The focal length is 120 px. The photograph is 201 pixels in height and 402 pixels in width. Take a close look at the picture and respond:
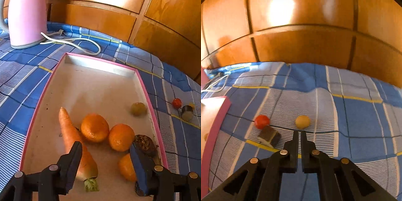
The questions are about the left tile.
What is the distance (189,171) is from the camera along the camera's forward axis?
16.3 cm

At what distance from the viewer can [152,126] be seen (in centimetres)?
19.6

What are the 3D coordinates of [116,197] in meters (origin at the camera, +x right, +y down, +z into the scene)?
(0.019, 0.123, 0.118)

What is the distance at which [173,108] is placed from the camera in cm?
28.8

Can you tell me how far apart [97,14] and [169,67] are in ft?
1.195

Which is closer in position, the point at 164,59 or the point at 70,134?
the point at 70,134

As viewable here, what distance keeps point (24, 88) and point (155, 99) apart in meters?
0.305

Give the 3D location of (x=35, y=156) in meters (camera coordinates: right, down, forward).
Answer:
(-0.087, 0.071, 0.132)

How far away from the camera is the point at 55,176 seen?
2.53 inches

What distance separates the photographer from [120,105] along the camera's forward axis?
236 millimetres

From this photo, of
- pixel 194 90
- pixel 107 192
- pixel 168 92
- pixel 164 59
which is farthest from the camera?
pixel 164 59

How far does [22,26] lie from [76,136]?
1.240 feet

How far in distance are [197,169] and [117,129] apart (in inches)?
8.34

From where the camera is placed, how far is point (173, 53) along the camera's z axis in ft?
1.453

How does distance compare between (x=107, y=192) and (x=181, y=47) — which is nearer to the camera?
(x=107, y=192)

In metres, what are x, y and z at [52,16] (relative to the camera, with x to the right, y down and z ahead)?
(-0.214, -0.380, 0.420)

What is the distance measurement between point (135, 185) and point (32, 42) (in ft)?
1.513

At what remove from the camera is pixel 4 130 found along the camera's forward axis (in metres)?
0.147

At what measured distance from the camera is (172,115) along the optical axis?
26.7 cm

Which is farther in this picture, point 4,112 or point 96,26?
point 96,26

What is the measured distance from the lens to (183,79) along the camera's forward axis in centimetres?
41.2

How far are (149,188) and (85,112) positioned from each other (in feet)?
0.527

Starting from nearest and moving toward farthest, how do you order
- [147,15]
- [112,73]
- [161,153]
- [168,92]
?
[161,153], [112,73], [168,92], [147,15]
